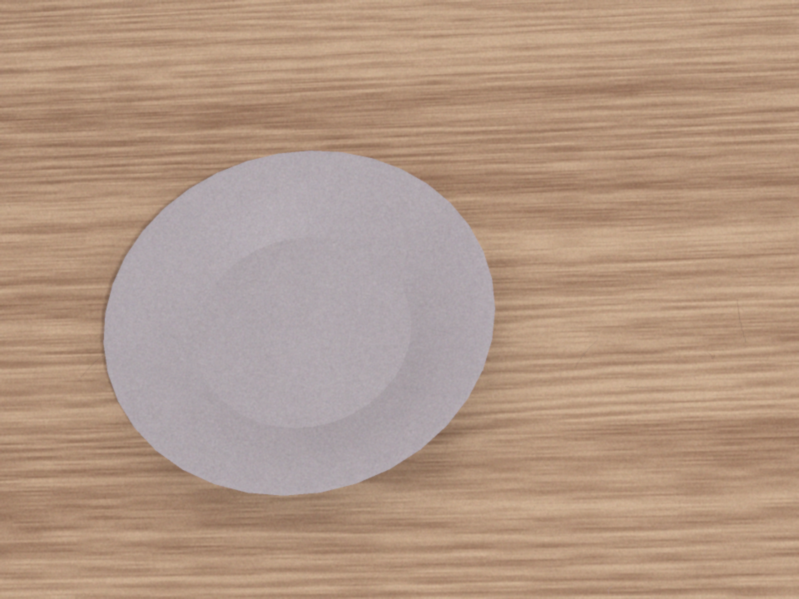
(1) Could you tell me the width of the plate (millimeters)? Answer in a sentence.
Solution: The plate has a width of 169 mm.
(2) How far from the camera would you say the plate is (millimeters)? Answer in a sentence.
Solution: Looking through the camera, the plate is about 620 mm away.
